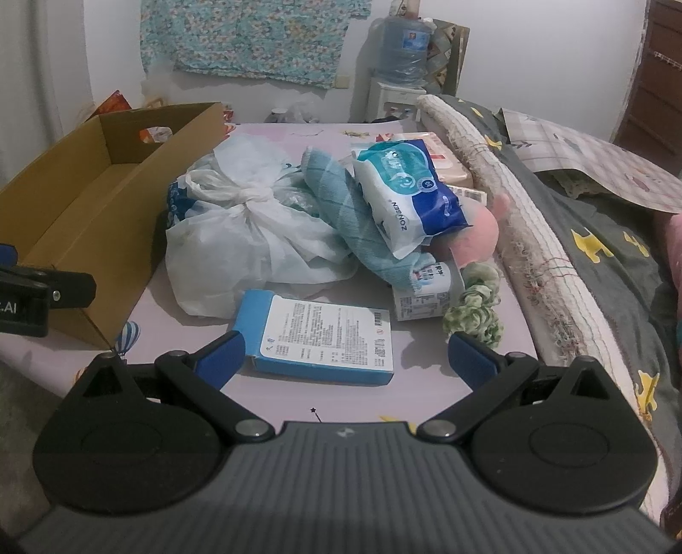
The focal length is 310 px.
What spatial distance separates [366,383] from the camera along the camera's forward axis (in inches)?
9.84

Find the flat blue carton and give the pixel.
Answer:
[323, 337]

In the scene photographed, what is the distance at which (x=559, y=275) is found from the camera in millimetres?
298

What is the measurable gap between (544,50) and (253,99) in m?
2.030

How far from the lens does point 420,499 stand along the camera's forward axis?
0.038m

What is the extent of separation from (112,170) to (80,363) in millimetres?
448

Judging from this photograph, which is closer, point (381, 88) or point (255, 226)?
point (255, 226)

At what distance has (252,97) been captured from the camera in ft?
5.559

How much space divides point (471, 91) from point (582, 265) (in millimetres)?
1918

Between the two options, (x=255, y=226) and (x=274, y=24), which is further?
(x=274, y=24)

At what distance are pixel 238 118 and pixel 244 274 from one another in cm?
182.6

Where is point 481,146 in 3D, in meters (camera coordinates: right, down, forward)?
(0.223, -0.187, 0.464)

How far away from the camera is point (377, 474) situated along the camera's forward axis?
0.044 m

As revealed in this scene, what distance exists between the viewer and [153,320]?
27.6 cm

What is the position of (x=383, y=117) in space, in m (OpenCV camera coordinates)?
(0.224, -0.808, 1.661)

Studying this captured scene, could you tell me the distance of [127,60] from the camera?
4.236ft

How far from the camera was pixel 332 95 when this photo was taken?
1768 millimetres
